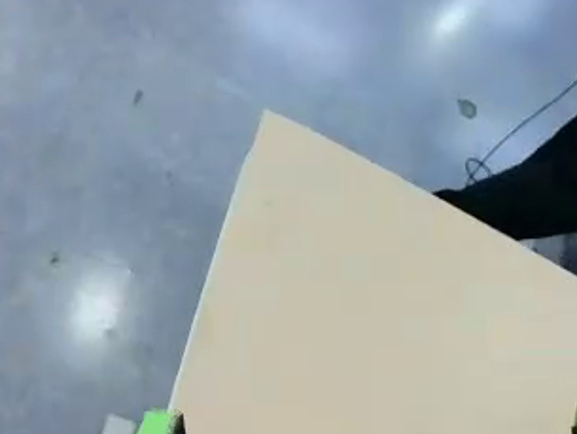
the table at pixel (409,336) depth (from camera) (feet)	1.7
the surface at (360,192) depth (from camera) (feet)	1.8
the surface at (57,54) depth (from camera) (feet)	4.8
